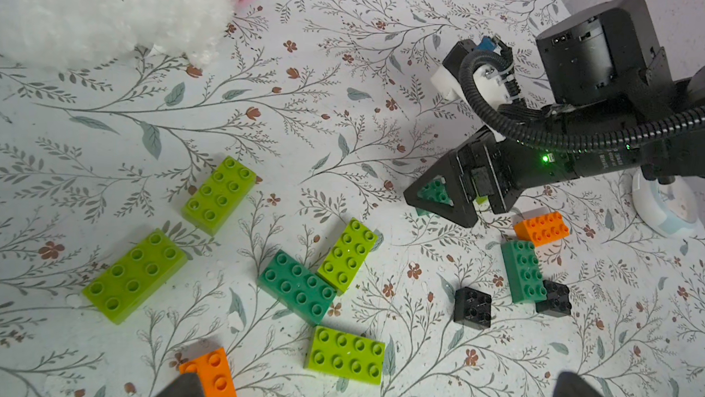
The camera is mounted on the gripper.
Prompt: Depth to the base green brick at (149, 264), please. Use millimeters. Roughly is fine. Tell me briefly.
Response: Somewhere near 284 millimetres.

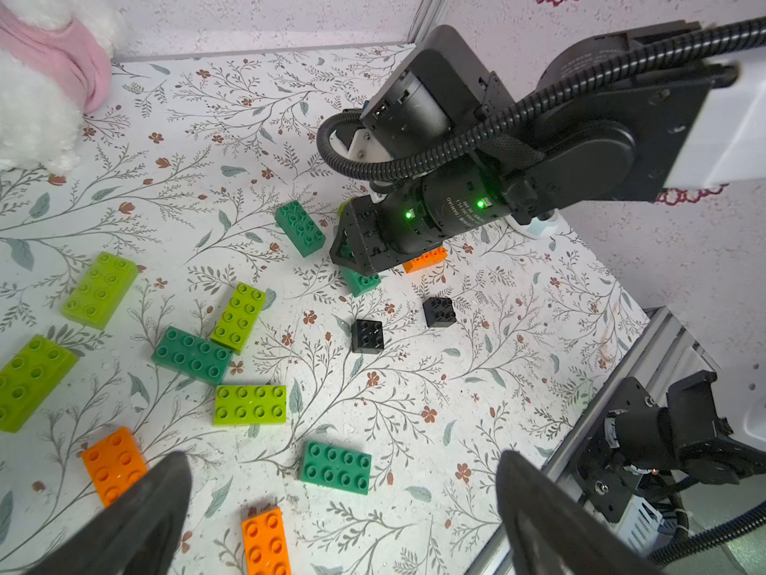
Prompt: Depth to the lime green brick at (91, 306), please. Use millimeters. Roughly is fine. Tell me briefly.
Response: Somewhere near 287 millimetres.

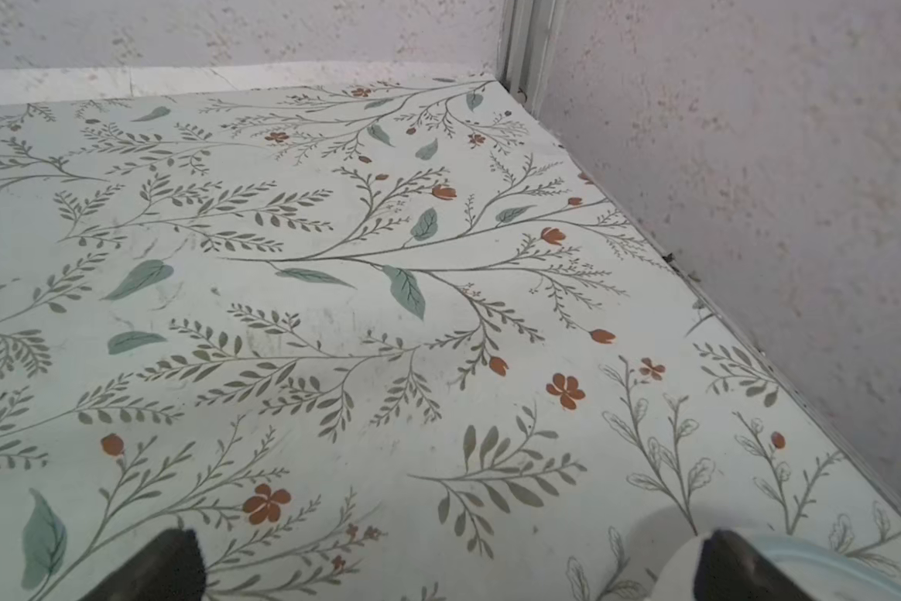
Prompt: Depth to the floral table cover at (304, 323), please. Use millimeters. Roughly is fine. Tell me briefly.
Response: Somewhere near 250 millimetres.

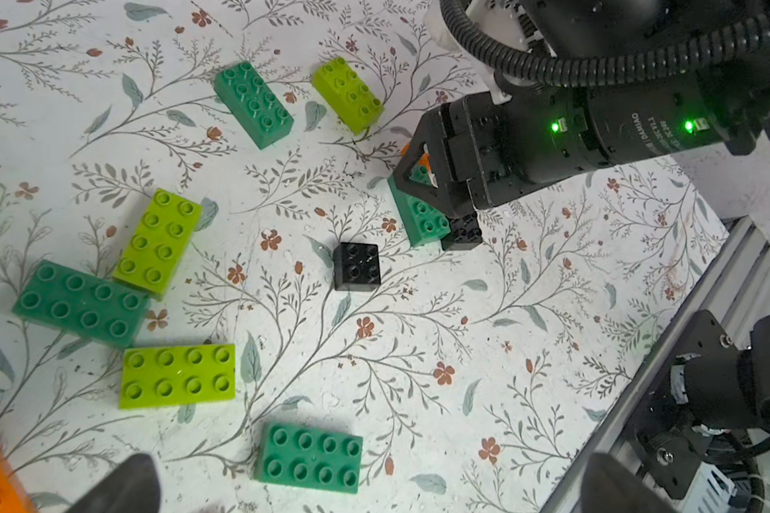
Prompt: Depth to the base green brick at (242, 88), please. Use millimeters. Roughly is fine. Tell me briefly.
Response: Somewhere near 356 millimetres.

